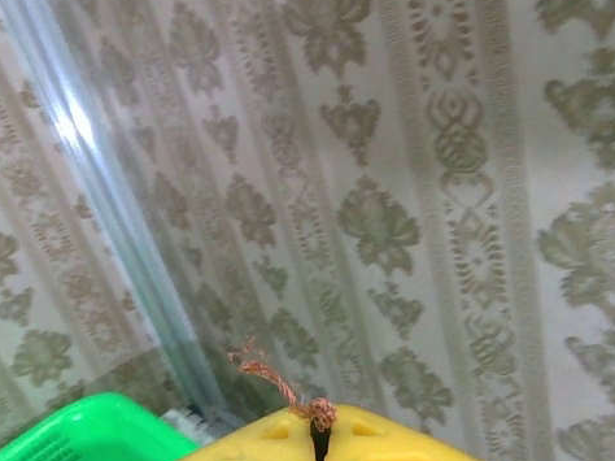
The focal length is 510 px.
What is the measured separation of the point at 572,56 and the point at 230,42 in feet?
0.741

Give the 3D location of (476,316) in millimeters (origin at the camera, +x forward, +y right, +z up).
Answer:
(304, 102, -52)

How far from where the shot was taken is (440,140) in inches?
10.52

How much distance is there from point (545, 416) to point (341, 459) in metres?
0.281

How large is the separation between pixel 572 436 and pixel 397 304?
131mm

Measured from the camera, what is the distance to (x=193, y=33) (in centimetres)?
37.5

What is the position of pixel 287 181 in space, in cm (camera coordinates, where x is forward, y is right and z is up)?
(37.7, -1.5, 3.6)

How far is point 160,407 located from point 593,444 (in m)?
0.569

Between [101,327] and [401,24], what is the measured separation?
1.770ft

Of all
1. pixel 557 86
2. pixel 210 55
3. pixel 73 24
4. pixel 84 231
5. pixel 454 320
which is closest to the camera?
pixel 557 86

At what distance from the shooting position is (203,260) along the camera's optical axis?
0.549 m

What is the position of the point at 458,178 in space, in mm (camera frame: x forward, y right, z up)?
(270, 81, 28)

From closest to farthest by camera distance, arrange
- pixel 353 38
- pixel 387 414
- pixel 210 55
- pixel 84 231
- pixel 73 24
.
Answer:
pixel 353 38, pixel 210 55, pixel 387 414, pixel 73 24, pixel 84 231

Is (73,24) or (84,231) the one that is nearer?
(73,24)

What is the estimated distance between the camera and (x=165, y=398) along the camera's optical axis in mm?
705

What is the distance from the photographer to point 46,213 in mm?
578

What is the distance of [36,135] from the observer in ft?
1.852

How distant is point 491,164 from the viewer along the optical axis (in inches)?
9.92

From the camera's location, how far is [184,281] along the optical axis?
2.018 ft

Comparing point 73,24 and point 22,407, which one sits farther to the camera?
point 22,407

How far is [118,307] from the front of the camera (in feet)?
2.124

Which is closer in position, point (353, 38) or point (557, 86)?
point (557, 86)

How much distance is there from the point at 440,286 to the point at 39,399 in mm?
513
